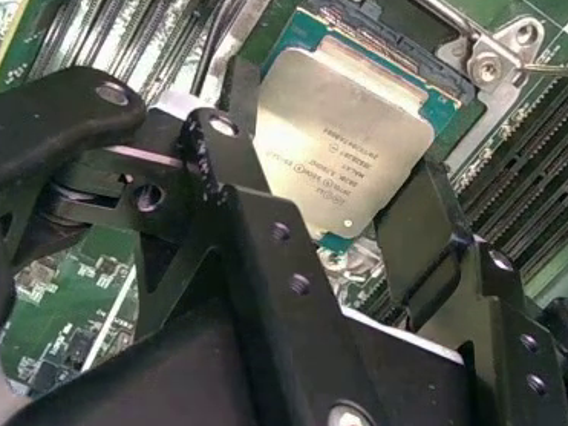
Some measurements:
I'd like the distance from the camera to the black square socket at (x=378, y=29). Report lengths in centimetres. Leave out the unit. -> 15.3
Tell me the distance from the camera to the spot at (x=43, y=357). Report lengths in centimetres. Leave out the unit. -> 21.7
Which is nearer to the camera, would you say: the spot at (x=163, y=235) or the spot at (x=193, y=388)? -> spot at (x=193, y=388)
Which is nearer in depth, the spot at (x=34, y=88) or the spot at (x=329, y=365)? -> spot at (x=329, y=365)
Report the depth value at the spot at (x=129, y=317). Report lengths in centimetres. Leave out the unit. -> 20.8
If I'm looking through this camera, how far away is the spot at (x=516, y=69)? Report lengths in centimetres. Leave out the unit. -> 16.0
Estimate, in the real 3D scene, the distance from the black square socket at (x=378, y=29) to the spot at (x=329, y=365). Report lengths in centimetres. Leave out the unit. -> 10.7
